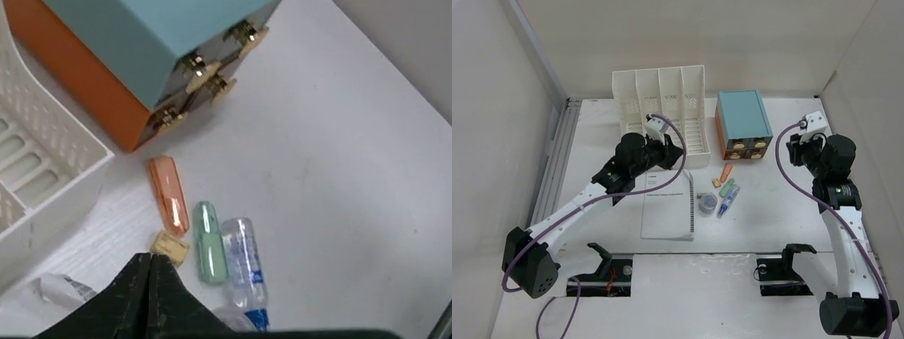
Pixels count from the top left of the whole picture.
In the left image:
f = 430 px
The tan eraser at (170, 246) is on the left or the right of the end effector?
Right
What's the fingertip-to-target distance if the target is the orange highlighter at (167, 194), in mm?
277 millimeters
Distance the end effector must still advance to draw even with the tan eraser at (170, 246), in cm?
15.0 centimeters
